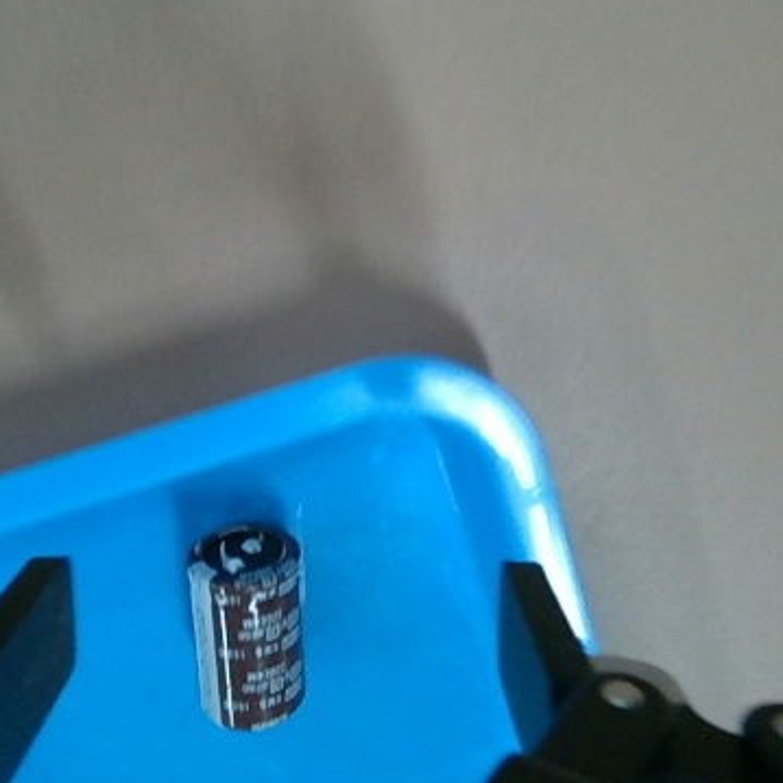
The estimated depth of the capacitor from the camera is 21.7 cm.
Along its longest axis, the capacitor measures 5.4 cm.
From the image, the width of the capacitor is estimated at 2.8 cm.
